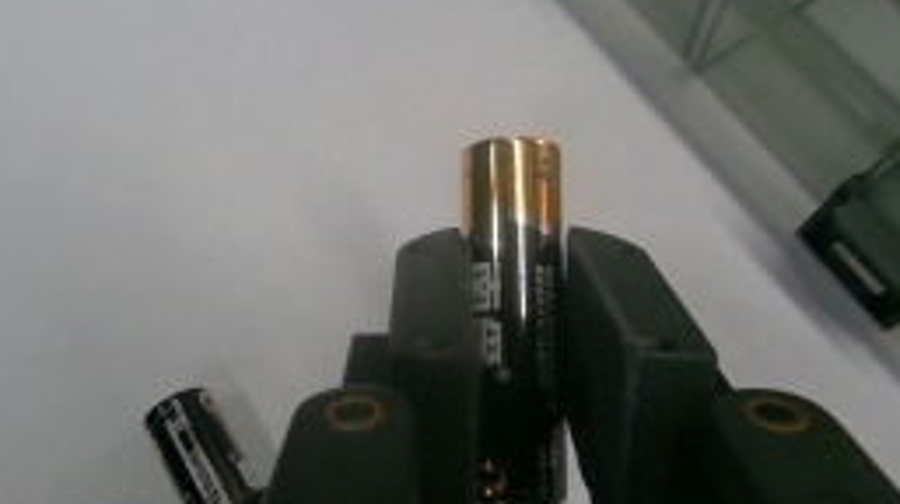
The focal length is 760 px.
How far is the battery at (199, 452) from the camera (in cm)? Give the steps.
True size ≈ 1.3 cm
Edges: (170, 467), (229, 437)
Apparent size = √((229 - 170)² + (467 - 437)²) = 66 px
Depth = focal length · true size / apparent size = 760 · 1.3 / 66 = 15.0 cm
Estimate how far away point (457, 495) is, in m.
0.075
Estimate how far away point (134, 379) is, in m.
0.166
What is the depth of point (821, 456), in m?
0.064
